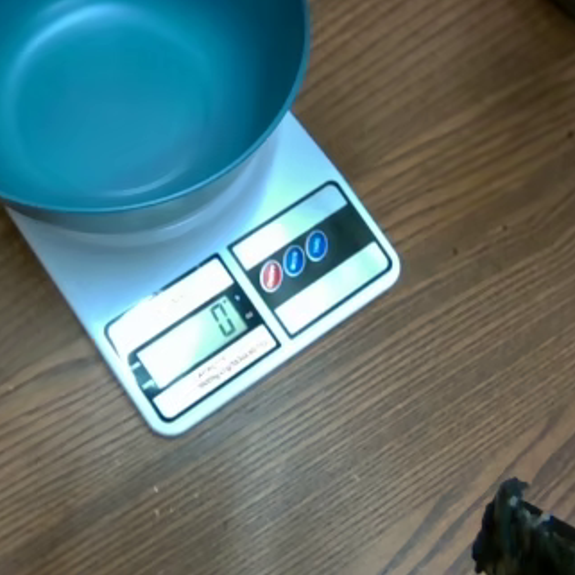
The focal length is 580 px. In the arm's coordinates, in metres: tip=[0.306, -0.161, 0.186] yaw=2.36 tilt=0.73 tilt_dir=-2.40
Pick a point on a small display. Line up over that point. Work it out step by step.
Small display: at (215, 325)
Spot straight below the gripper: (193, 497)
Error right in the image ≈ 0.009 m
Error up in the image ≈ 0.080 m
Image right, in the arm's axes = (cos(yaw), sin(yaw)) = (cos(2.36), sin(2.36)) = (-0.710, 0.704)
Image up, in the arm's axes = (-sin(yaw), cos(yaw)) = (-0.704, -0.710)
Move = error right · image right + error up · image up = 0.009 · (-0.710, 0.704) + 0.080 · (-0.704, -0.710) = (-0.063, -0.050) m
Goal = tip + move = (0.306, -0.161) + (-0.063, -0.050) = (0.243, -0.211) m
Distance to move = √((-0.063)² + (-0.050)²) = 0.080 m
Lined up before the move (within 0.02 m)? 0.080 ≥ 0.02, so no
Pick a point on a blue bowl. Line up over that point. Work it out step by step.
Blue bowl: at (92, 101)
Spot straight below the gripper: (193, 497)
Error right in the image ≈ -0.054 m
Error up in the image ≈ 0.186 m
Image right, in the arm's axes = (cos(yaw), sin(yaw)) = (cos(2.36), sin(2.36)) = (-0.710, 0.704)
Image up, in the arm's axes = (-sin(yaw), cos(yaw)) = (-0.704, -0.710)
Move = error right · image right + error up · image up = -0.054 · (-0.710, 0.704) + 0.186 · (-0.704, -0.710) = (-0.093, -0.170) m
Goal = tip + move = (0.306, -0.161) + (-0.093, -0.170) = (0.213, -0.331) m
Distance to move = √((-0.093)² + (-0.170)²) = 0.194 m
Lined up before the move (within 0.02 m)? 0.194 ≥ 0.02, so no
